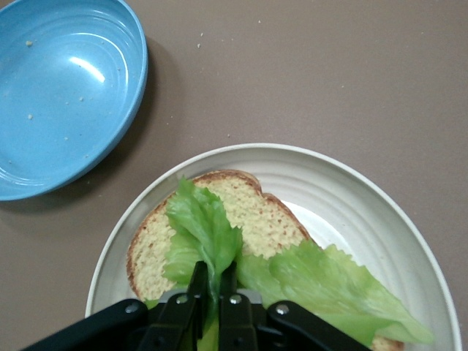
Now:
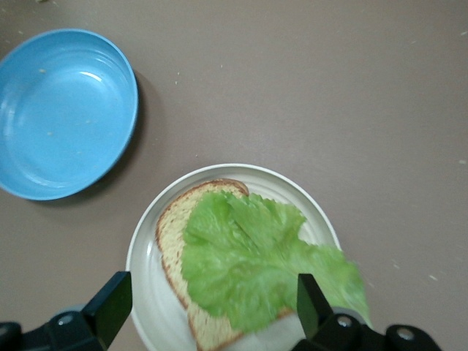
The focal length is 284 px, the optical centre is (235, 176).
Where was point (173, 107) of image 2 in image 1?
[195, 76]
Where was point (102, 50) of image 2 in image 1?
[104, 11]
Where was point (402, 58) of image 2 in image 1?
out of view
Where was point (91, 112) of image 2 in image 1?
[86, 88]
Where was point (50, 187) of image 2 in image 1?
[23, 185]
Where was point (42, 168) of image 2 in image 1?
[15, 161]
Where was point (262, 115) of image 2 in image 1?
[321, 77]
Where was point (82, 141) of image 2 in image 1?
[72, 124]
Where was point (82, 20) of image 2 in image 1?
out of view
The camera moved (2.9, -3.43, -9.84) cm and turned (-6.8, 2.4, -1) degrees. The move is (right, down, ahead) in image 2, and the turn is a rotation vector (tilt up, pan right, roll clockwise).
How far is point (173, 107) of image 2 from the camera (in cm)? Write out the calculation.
Same point in image 1: (195, 76)
Lens distortion: small
With the camera's turn undone = (195, 76) rotated by (6.8, -2.4, 1) degrees = (183, 35)
Parallax in y = 35 - 107 = -72 px
Pixels from centre = 35 - 176 = -141 px
Depth = (focal length * move down - pixels from centre * move ahead) / parallax = (284 * (-3.43) - (-141) * (-9.84)) / (-72) = (-974.12 - 1387.44) / (-72) = -2361.56 / (-72) = 32.8 cm
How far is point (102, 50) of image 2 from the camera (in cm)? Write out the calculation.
Same point in image 1: (104, 11)
Lens distortion: small
With the camera's turn undone = (104, 11) rotated by (6.8, -2.4, 1) degrees = (81, -45)
Parallax in y = -45 - 50 = -95 px
Pixels from centre = -45 - 176 = -221 px
Depth = (focal length * move down - pixels from centre * move ahead) / parallax = (284 * (-3.43) - (-221) * (-9.84)) / (-95) = (-974.12 - 2174.64) / (-95) = -3148.76 / (-95) = 33.1 cm
